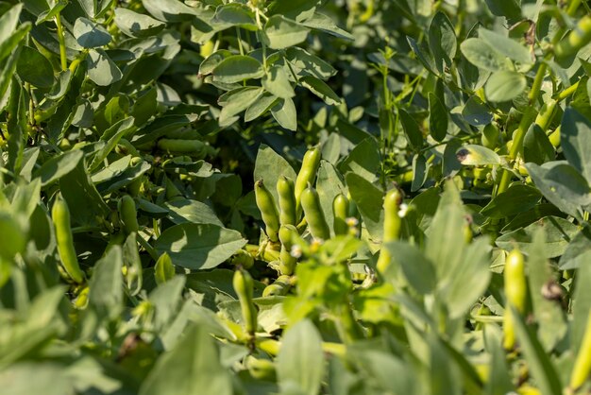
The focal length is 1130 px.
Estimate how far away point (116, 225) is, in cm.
114.7
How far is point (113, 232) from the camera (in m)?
1.150
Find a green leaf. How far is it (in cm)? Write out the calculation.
Pixel: (539, 299)
Edge pixels: (534, 233), (552, 349)
Span in pixels = √((552 - 534)² + (349 - 233)²) = 117 px
True span ≈ 9.3 cm
Depth = focal length × true span / span in pixels = 1130 × 9.3 / 117 = 89.8 cm
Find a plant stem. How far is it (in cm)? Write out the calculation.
Pixel: (61, 42)
Edge pixels: (58, 12), (65, 69)
Span in pixels = √((65 - 58)² + (69 - 12)²) = 57 px
True span ≈ 6.6 cm
Depth = focal length × true span / span in pixels = 1130 × 6.6 / 57 = 130.8 cm
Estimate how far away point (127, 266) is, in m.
1.037
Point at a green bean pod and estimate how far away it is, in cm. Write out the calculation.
Pixel: (514, 294)
Edge pixels: (509, 349), (516, 249)
Span in pixels = √((516 - 509)² + (349 - 249)²) = 100 px
True span ≈ 8.1 cm
Depth = focal length × true span / span in pixels = 1130 × 8.1 / 100 = 91.5 cm
